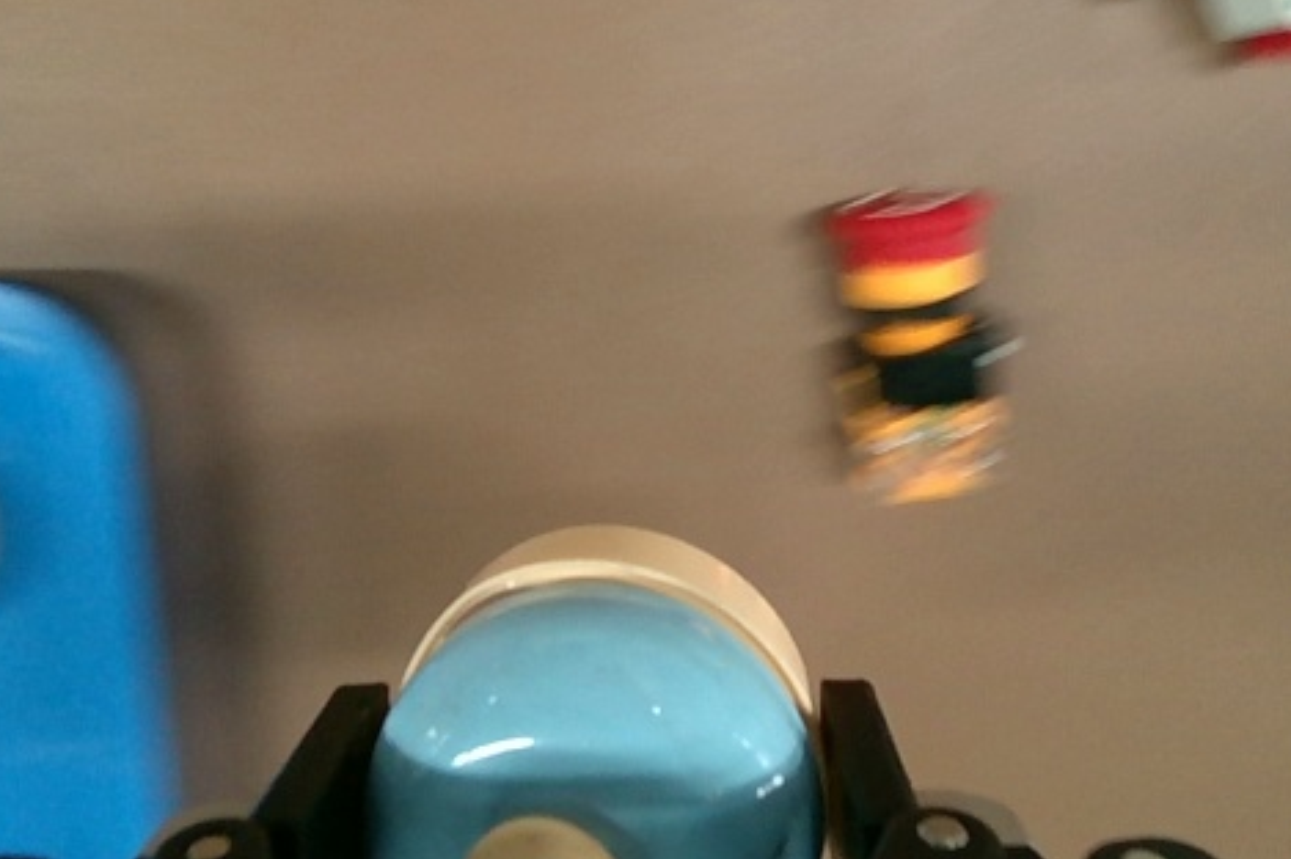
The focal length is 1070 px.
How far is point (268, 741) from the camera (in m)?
0.314
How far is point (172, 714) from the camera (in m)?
0.311
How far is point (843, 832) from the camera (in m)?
0.129
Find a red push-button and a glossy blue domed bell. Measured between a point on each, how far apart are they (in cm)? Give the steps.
Red push-button: pixel (918, 348), depth ≈ 27.1 cm
Glossy blue domed bell: pixel (601, 788), depth ≈ 11.8 cm
Gap across the image ≈ 8.5 cm
Depth gap = 27.1 - 11.8 = 15.3 cm
Straight-line distance = sqrt(gap across the image^2 + depth gap^2) = sqrt(8.5^2 + 15.3^2) = 17.5 cm
